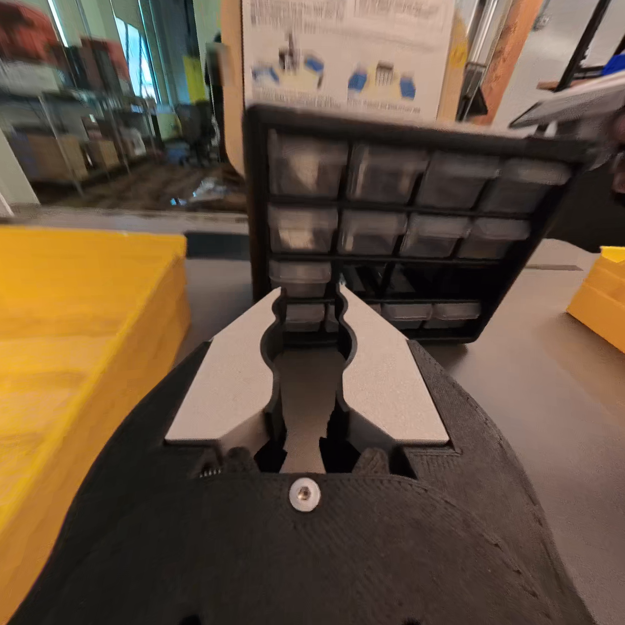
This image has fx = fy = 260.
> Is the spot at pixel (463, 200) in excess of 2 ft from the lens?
No
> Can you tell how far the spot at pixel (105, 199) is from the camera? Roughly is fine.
~9 ft
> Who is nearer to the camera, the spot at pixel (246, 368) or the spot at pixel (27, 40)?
The spot at pixel (246, 368)
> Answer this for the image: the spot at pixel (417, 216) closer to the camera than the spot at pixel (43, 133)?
Yes
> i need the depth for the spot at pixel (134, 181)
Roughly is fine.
~11 ft
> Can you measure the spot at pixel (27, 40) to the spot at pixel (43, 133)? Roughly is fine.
~3 ft
